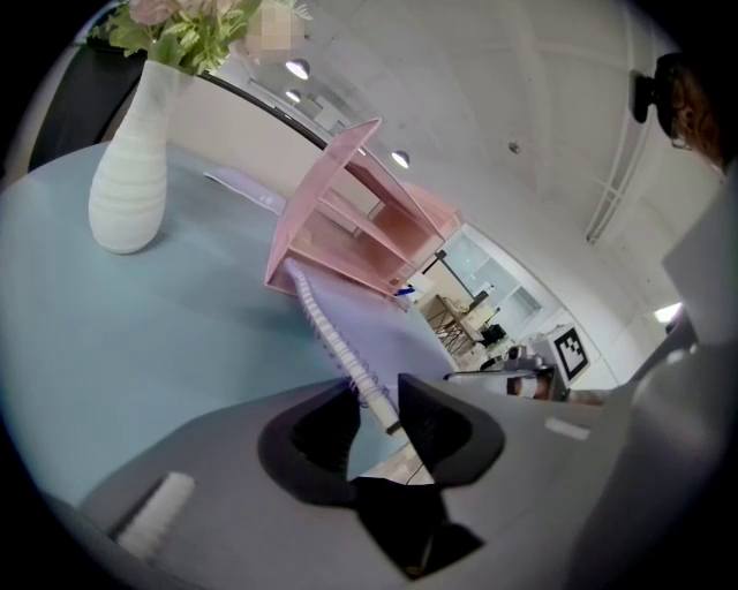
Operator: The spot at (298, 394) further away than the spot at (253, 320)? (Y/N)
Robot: N.
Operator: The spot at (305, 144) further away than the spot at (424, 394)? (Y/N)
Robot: Y.
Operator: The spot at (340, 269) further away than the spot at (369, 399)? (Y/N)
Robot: Y.
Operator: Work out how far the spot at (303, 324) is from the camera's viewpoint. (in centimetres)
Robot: About 25.1 cm.
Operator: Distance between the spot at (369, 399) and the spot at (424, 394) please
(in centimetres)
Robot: About 2.8 cm.
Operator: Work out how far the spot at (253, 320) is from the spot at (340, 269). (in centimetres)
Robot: About 15.3 cm.
